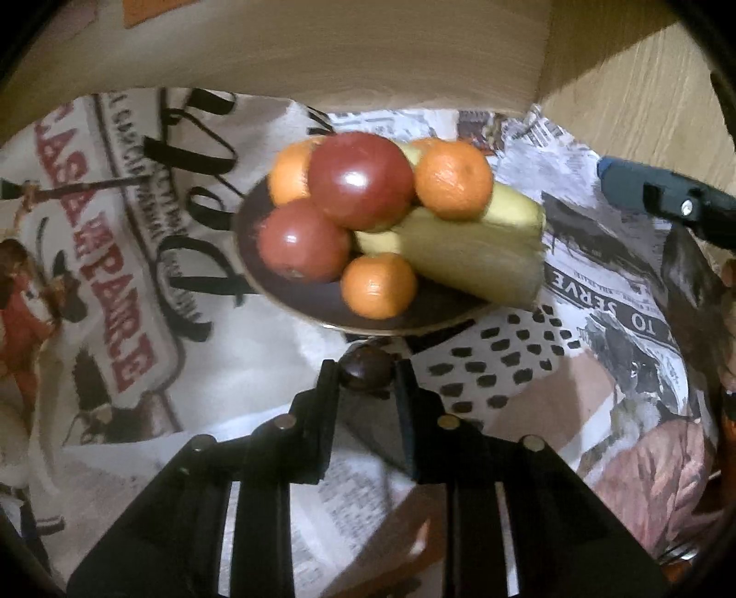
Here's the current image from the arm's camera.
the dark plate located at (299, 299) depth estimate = 5.3 in
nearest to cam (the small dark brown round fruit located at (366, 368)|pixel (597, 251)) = the small dark brown round fruit located at (366, 368)
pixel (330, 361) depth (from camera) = 4.9 in
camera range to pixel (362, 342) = 5.7 in
